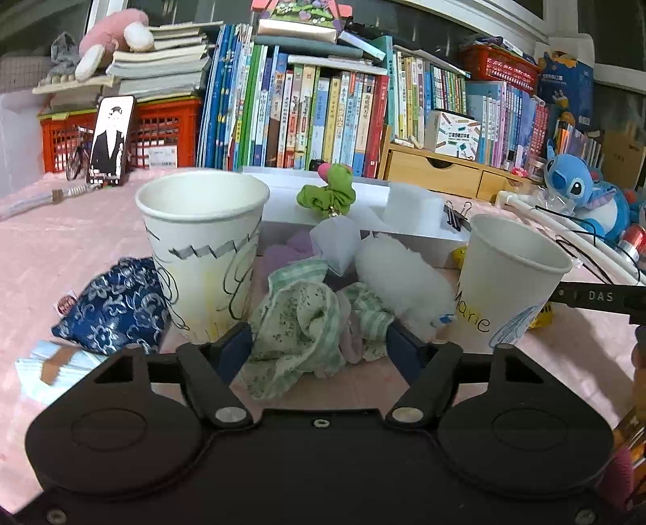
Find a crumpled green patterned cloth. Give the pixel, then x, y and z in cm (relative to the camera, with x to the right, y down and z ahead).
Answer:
(299, 327), at (-1.0, 3.4, 13.9)

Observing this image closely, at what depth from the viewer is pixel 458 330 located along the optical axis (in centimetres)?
18.1

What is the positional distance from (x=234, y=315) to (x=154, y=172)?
16.98 inches

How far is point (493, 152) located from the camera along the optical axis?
622 millimetres

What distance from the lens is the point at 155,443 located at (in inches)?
1.74

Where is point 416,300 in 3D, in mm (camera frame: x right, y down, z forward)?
(52, 25, 161)

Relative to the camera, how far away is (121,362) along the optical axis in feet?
0.249

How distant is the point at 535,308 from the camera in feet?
0.481

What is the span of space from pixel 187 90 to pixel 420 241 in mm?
447

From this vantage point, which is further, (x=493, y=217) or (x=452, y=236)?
(x=452, y=236)

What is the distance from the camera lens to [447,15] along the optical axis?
0.588 m

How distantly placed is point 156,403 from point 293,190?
16.73 inches

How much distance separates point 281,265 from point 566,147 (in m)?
0.835

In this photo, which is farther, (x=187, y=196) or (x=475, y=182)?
(x=475, y=182)

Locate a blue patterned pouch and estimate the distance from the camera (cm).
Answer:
(113, 307), 14.3 cm

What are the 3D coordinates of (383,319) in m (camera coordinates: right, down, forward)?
(0.033, 0.035, 0.157)

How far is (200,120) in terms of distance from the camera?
0.499 metres

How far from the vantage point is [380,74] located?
0.520 metres
